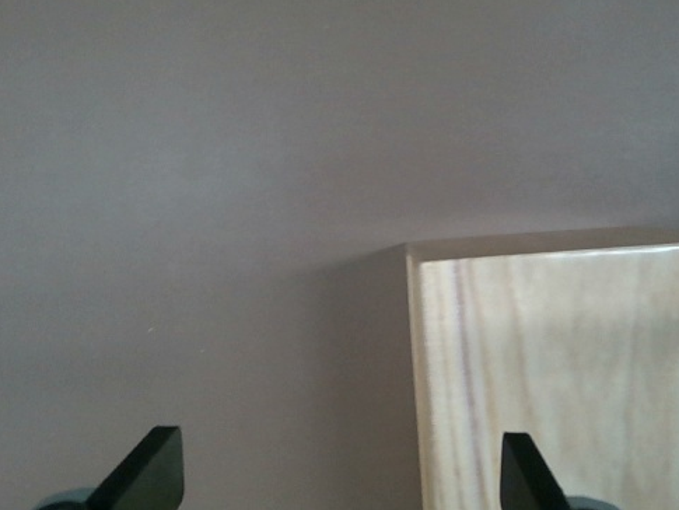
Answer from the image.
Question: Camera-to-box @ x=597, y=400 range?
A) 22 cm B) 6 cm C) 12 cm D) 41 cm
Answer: D) 41 cm

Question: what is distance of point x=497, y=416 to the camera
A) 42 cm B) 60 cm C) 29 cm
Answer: A) 42 cm

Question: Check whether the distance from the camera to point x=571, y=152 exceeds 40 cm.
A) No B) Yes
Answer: B) Yes

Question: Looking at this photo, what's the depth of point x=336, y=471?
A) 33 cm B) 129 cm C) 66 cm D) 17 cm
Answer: C) 66 cm

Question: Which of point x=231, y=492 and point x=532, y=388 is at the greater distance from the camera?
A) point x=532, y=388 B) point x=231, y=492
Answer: B) point x=231, y=492

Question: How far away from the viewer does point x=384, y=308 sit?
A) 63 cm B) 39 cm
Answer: A) 63 cm

